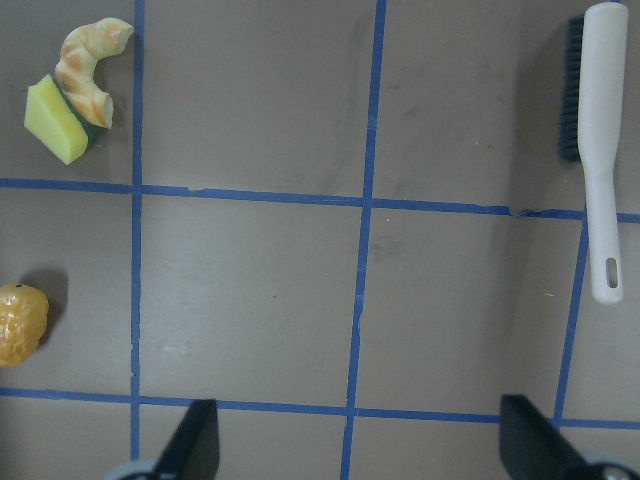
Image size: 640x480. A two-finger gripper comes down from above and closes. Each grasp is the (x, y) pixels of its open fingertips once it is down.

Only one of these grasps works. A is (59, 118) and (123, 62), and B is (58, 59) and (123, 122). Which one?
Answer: B

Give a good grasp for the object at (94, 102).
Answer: [[52, 68], [126, 109]]

